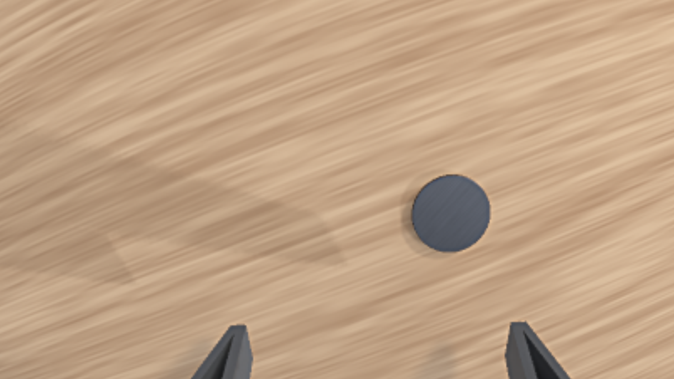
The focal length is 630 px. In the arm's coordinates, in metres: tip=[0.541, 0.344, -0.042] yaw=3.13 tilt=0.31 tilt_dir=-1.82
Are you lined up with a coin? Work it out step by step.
Coin: pixel (451, 213)
Where the gripper would land: (371, 304)
Gap right in the picture ≈ 0.023 m
Gap up in the picture ≈ 0.027 m
Picture right, in the arm's axes = (cos(yaw), sin(yaw)) = (cos(3.13), sin(3.13)) = (-1.000, 0.012)
Picture up, in the arm's axes = (-sin(yaw), cos(yaw)) = (-0.012, -1.000)
Move = gap right * picture right + gap up * picture up = 0.023 * (-1.000, 0.012) + 0.027 * (-0.012, -1.000) = (-0.023, -0.027) m
New position = tip + move = (0.541, 0.344) + (-0.023, -0.027) = (0.518, 0.317) m
Distance to move = sqrt((-0.023)^2 + (-0.027)^2) = 0.035 m
Lined up (within 0.02 m)? 0.035 >= 0.02, so no
